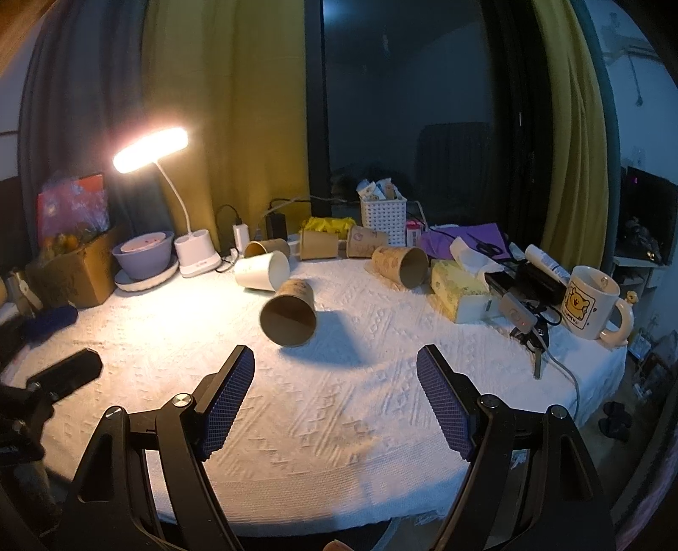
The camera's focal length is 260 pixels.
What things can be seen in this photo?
There is a table with a white cloth, a lit lamp, several paper cups, a mug, a tissue pack, a white basket, a cardboard box, curtains and a dark window.
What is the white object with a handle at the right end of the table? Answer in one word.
Mug
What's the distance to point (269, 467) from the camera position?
Point (269, 467) appears at a camera distance of 17.7 cm.
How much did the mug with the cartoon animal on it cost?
Can't tell from the photo.
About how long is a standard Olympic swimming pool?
An Olympic swimming pool is 50 metres long.
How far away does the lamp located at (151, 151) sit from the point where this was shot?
The range from the camera to the lamp located at (151, 151) is 33.9 cm.
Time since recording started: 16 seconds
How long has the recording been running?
16 seconds
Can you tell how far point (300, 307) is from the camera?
Point (300, 307) has a depth from the camera of 32.5 cm.
